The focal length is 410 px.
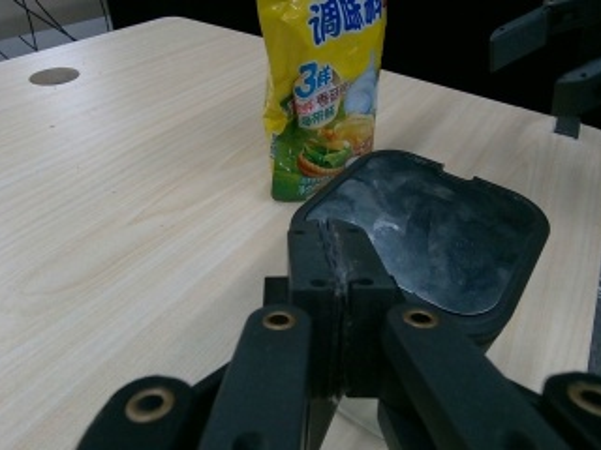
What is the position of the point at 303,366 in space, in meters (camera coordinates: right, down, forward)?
(0.000, 0.021, 0.059)

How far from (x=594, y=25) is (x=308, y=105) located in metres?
0.195

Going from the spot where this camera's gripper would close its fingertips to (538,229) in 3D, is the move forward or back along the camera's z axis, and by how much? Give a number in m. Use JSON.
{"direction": "forward", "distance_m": 0.027}

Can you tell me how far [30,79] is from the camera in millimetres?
418

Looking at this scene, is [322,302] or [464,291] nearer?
[322,302]

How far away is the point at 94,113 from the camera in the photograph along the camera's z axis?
0.371m

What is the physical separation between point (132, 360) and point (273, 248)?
10.2 centimetres

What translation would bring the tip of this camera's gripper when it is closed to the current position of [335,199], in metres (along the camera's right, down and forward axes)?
(0.006, -0.017, 0.040)

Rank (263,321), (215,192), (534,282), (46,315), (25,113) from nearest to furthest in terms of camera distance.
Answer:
1. (263,321)
2. (46,315)
3. (534,282)
4. (215,192)
5. (25,113)

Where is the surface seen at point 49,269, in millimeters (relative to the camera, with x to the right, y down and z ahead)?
(-144, 25, 230)

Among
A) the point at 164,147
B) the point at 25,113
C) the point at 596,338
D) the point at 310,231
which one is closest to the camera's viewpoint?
the point at 310,231

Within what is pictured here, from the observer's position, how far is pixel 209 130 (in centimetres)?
35.9

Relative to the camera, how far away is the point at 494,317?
3.82 inches

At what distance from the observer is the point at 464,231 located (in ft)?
0.459

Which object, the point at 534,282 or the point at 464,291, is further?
the point at 534,282

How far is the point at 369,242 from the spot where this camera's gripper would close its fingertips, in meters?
0.018

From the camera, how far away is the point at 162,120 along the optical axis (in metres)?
0.368

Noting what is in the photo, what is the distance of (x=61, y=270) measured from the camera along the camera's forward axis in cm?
22.9

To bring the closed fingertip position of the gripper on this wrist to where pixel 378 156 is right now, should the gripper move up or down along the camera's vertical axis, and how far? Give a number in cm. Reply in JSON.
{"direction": "up", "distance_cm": 3.6}

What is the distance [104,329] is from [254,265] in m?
0.087

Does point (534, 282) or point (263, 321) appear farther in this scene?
point (534, 282)

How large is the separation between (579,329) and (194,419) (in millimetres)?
236

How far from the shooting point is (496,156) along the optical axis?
0.353 m

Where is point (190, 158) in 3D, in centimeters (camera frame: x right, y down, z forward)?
(-8.8, -5.3, 32.3)

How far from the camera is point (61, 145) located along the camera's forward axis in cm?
32.8

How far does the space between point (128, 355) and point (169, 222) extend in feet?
0.319

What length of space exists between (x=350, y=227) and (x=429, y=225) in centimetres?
4.0
